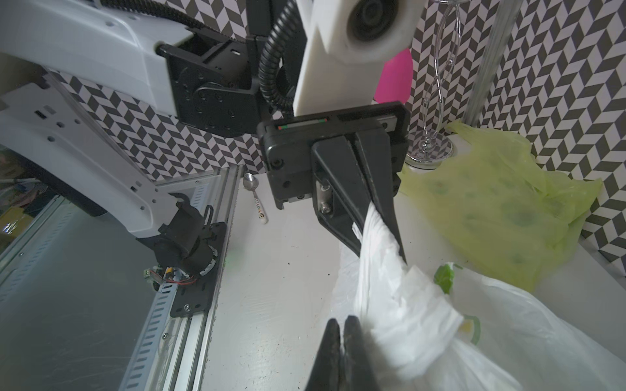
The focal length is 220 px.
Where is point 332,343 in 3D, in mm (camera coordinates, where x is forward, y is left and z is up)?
(75, -1, -45)

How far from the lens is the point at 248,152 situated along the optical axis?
645mm

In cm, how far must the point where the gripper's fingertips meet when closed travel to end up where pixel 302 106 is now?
11.1

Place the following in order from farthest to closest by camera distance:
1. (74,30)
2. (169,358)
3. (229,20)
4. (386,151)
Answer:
(229,20)
(169,358)
(74,30)
(386,151)

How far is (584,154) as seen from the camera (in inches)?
15.74

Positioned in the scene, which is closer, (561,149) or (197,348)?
(197,348)

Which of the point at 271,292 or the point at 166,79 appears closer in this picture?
the point at 166,79

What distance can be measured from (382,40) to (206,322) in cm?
46.8

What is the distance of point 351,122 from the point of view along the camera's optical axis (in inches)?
5.25

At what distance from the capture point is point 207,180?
25.04 inches

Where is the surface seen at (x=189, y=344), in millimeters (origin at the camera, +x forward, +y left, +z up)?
(372, 239, -224)

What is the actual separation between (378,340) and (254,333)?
36.6 cm

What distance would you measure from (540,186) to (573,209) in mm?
65

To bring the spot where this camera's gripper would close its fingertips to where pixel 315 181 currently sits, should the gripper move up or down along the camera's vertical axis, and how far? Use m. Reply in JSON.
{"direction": "up", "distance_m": 0.064}

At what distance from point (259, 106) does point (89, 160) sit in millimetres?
258

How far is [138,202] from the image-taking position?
1.064ft

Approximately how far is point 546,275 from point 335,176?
485mm

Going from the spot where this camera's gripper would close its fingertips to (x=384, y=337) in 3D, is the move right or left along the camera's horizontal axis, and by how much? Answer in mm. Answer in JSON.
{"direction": "right", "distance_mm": 20}

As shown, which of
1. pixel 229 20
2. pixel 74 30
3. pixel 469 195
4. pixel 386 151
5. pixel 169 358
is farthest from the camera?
pixel 469 195

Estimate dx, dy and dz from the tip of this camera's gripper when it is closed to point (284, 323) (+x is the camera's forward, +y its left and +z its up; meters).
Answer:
(0.284, 0.077, -0.142)

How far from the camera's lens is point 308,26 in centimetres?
8.9

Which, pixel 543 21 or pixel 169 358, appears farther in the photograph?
pixel 543 21

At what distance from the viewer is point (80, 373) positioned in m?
0.36

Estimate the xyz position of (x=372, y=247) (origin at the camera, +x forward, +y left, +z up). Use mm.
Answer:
(104, -21, -19)

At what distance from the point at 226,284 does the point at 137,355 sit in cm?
16.3

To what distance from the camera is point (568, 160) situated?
42.6 cm

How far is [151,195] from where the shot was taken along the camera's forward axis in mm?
341
